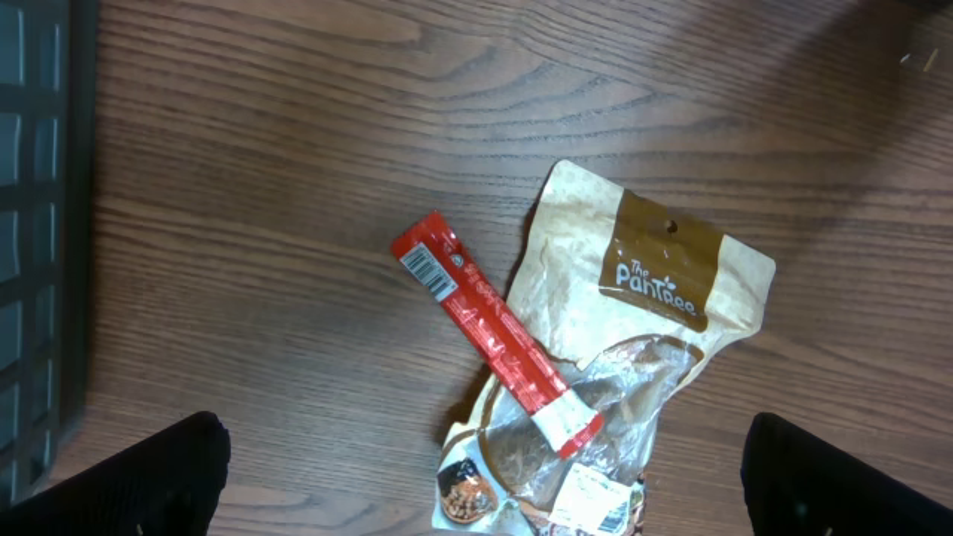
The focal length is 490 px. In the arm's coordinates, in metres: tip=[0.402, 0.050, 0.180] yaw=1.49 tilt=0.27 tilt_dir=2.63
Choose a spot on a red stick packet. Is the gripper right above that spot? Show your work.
Red stick packet: at (428, 250)
Where the gripper would land: (440, 262)
Offset right in the image: about -0.006 m
Offset up in the image: about 0.005 m
Image right, in the arm's axes = (cos(yaw), sin(yaw)) = (cos(1.49), sin(1.49)) = (0.081, 0.997)
Image up, in the arm's axes = (-sin(yaw), cos(yaw)) = (-0.997, 0.081)
Move = offset right * image right + offset up * image up = -0.006 * (0.081, 0.997) + 0.005 * (-0.997, 0.081) = (-0.005, -0.006) m
Target = tip + move = (0.402, 0.050) + (-0.005, -0.006) = (0.397, 0.044) m
Length of the move = sqrt((-0.005)^2 + (-0.006)^2) = 0.008 m
Lined up (within 0.02 m)? 0.008 < 0.02, so yes
